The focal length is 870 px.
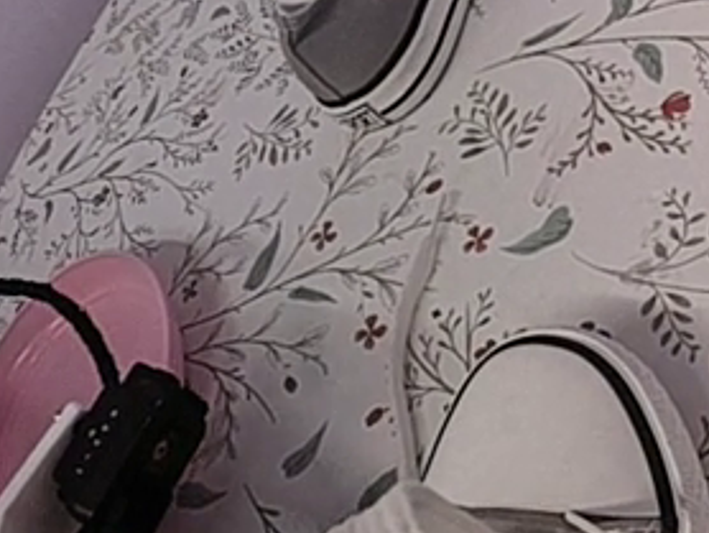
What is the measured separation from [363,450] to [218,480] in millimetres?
76

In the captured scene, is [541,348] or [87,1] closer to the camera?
[541,348]

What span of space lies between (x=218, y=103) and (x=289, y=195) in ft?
0.392

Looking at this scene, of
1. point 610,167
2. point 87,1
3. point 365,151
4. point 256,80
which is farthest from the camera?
point 87,1

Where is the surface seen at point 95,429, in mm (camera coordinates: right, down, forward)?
(-79, 49, 253)

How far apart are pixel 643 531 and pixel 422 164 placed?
7.92 inches

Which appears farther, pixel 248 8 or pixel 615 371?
pixel 248 8

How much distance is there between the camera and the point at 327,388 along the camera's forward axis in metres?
0.334

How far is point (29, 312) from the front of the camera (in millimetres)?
478

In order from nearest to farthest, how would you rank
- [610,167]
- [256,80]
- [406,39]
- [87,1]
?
[610,167] < [406,39] < [256,80] < [87,1]

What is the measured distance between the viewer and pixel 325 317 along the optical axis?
35.4 cm

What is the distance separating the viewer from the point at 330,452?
1.043 ft

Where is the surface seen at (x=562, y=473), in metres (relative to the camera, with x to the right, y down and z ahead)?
(0.051, 0.052, 0.208)

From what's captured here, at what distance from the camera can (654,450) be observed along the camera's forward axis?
0.672 feet

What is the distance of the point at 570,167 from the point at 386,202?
3.35 inches

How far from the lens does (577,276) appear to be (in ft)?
0.928

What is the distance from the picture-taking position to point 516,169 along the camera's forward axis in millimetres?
324

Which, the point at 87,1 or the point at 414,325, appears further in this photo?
the point at 87,1

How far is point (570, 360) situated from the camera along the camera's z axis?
0.732 ft

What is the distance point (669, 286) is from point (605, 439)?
72 millimetres

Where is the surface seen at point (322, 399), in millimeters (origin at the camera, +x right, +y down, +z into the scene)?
(-13, 51, 334)

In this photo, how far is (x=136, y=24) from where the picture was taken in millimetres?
657

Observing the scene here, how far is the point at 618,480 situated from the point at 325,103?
22.9 cm
